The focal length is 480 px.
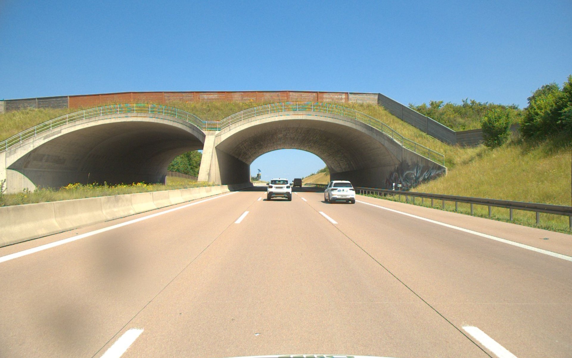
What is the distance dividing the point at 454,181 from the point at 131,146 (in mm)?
57465

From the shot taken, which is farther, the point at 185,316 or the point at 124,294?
the point at 124,294

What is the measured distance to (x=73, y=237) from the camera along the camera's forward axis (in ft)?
40.9

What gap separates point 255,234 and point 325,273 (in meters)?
5.64

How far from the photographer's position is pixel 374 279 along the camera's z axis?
7.50 metres

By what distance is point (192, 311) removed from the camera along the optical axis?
5.57m

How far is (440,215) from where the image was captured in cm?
2130

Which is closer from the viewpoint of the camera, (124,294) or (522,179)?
(124,294)

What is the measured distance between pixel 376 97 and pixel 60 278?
58.7 meters

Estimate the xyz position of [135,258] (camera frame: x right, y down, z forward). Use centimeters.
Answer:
(-302, 153, 938)

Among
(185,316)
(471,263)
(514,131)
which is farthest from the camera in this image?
(514,131)

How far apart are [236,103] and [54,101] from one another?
916 inches

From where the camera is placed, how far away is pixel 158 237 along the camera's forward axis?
492 inches

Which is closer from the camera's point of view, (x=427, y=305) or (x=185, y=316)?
(x=185, y=316)

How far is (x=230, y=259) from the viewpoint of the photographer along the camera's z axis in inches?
365

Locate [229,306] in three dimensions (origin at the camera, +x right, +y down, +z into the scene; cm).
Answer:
(-73, 149, 577)

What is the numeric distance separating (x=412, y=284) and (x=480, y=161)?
38246mm

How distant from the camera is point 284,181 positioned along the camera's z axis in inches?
1273

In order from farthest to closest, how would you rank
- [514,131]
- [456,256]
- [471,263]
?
[514,131] → [456,256] → [471,263]

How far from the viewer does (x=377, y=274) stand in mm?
7972

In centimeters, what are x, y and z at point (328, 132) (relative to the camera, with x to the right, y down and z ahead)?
(529, -595, 6817)

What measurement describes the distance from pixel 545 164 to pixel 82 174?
60252 millimetres

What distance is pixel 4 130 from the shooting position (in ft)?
181
